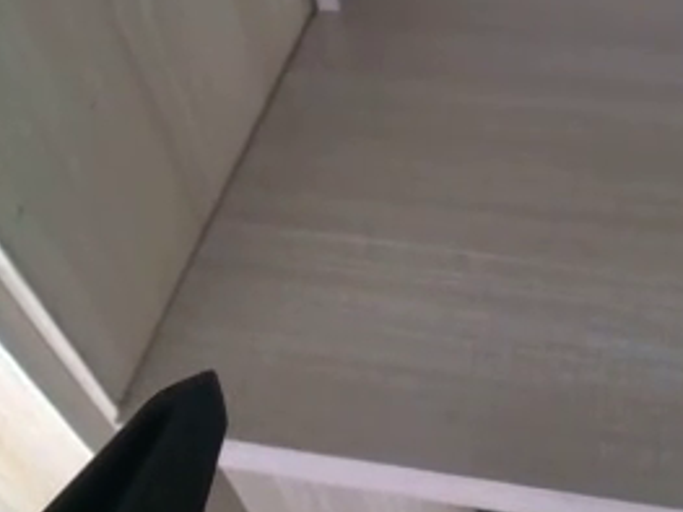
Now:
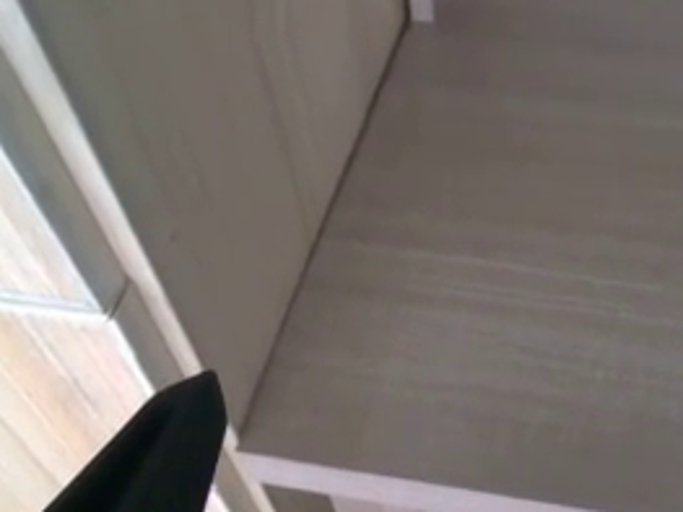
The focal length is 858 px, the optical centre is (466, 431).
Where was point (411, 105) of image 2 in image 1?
[312, 91]
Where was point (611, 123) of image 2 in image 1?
[504, 105]
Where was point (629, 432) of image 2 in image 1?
[494, 399]
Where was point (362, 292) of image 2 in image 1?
[249, 271]
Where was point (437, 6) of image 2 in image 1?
out of view
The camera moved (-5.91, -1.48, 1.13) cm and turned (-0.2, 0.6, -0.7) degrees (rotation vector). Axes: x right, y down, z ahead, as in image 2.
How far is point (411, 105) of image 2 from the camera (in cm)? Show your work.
In image 1: (312, 91)
Lens distortion: small
Corrected for the turn = (312, 91) rotated by (0.2, -0.6, 0.7) degrees = (307, 85)
Disparity in x = 307 - 411 = -104 px
Pixels from centre = 307 - 466 = -159 px
Depth = (focal length × move right - pixels from centre × move ahead) / disparity = (858 × (-5.91) - (-159) × 1.13) / (-104) = (-5070.78 - (-179.67)) / (-104) = -4891.11 / (-104) = 47.0 cm
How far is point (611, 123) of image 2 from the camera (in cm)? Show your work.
In image 1: (504, 105)
Lens distortion: small
Corrected for the turn = (504, 105) rotated by (0.2, -0.6, 0.7) degrees = (499, 102)
Disparity in x = 499 - 611 = -112 px
Pixels from centre = 499 - 466 = 33 px
Depth = (focal length × move right - pixels from centre × move ahead) / disparity = (858 × (-5.91) - 33 × 1.13) / (-112) = (-5070.78 - 37.29) / (-112) = -5108.07 / (-112) = 45.6 cm
